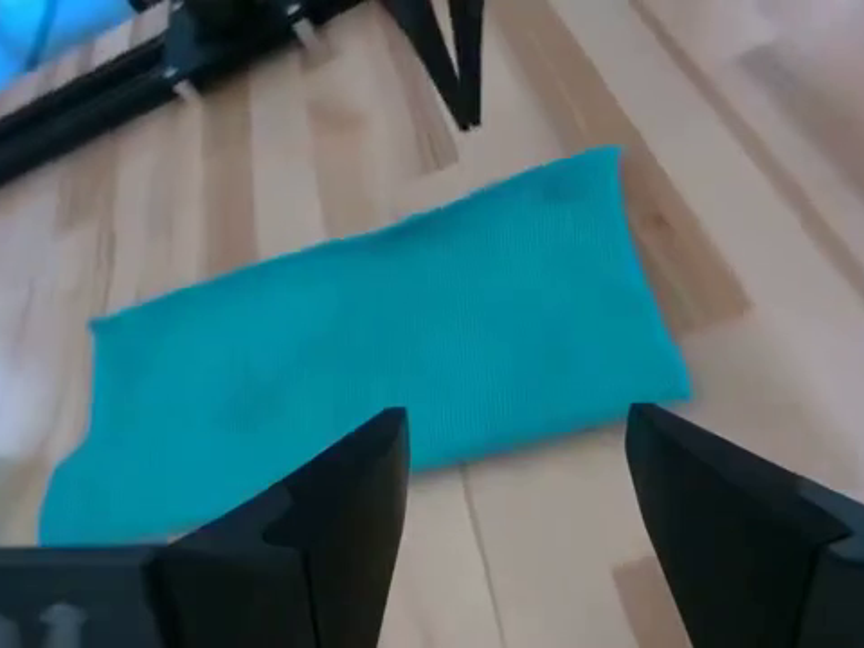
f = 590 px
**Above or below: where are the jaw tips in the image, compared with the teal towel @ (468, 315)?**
below

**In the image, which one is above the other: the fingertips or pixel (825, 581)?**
the fingertips

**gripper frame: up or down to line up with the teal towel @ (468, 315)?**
down

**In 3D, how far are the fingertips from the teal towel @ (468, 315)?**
16.7 cm

